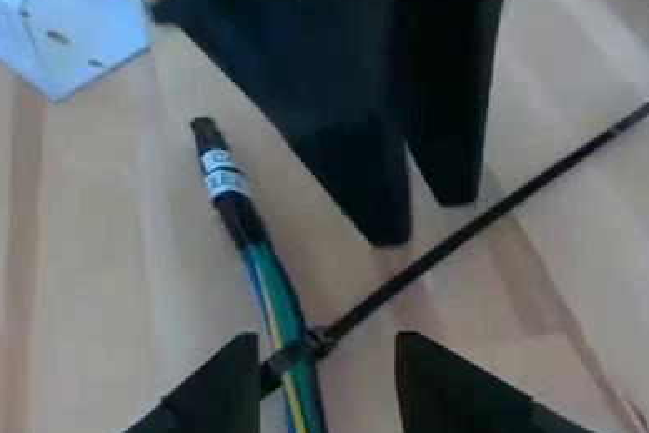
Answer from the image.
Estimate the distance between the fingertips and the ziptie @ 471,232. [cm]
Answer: About 10.3 cm.
